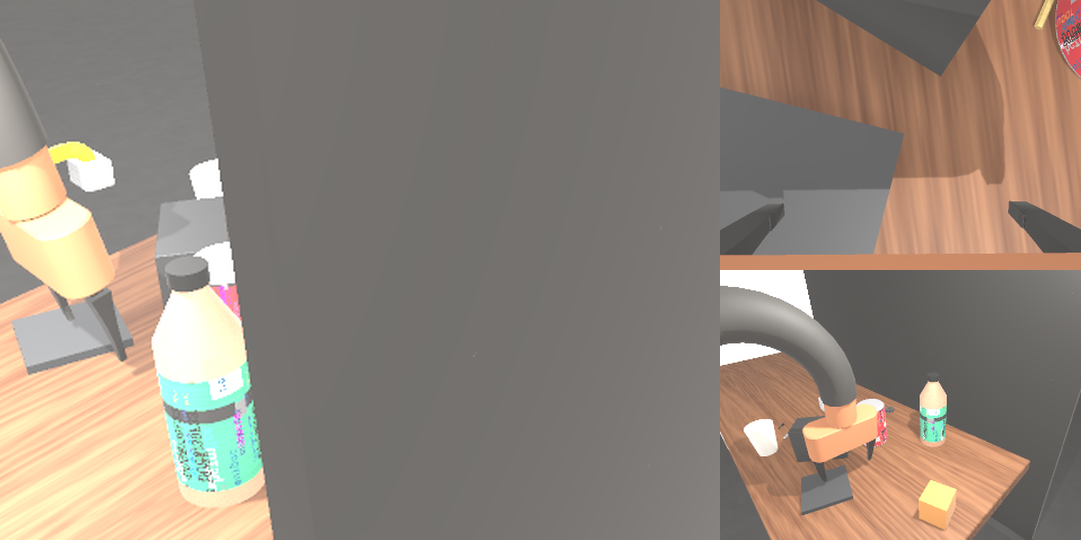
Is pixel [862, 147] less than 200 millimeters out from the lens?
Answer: yes
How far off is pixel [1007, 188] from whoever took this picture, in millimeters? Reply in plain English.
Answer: Maybe 164 millimeters.
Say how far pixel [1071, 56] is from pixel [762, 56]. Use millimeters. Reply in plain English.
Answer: I get 148 millimeters.
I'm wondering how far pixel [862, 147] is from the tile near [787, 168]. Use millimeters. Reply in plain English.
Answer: My estimate is 37 millimeters.
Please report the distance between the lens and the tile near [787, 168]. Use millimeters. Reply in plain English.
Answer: Roughly 154 millimeters.
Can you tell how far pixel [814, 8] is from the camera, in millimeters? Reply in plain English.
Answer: Roughly 166 millimeters.
